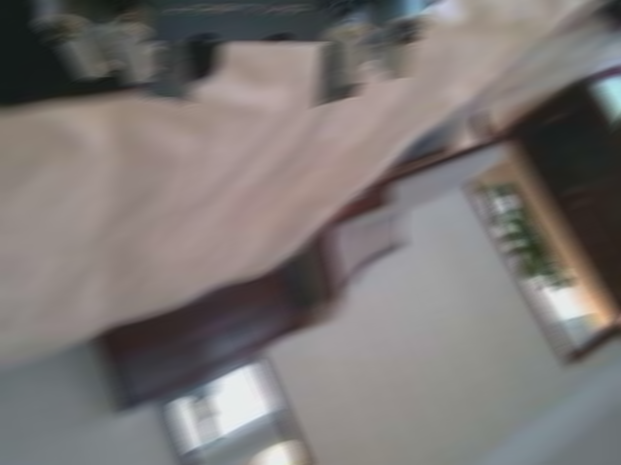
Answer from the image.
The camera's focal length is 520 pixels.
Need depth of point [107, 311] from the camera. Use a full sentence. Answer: Seen from the camera, point [107, 311] lies at a depth of 115 centimeters.
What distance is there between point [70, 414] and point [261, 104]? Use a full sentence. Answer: The estimated distance from point [261, 104] to point [70, 414] is 315 centimeters.
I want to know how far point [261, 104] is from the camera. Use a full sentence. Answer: The depth at point [261, 104] is 50 centimeters.
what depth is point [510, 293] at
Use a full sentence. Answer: In this image, the depth of point [510, 293] is roughly 438 centimeters.
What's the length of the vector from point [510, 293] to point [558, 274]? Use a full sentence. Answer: Going straight from point [510, 293] to point [558, 274] covers 79 centimeters.
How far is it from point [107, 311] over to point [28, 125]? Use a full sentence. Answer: The vector from point [107, 311] to point [28, 125] has a length of 87 centimeters.
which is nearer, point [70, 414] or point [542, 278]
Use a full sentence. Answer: Of point [70, 414] and point [542, 278], the lower depth value goes to point [70, 414].
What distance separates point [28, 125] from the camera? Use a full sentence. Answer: The depth at point [28, 125] is 36 centimeters.
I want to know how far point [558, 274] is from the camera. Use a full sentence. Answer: Along the camera's viewing axis, point [558, 274] is 487 centimeters out.
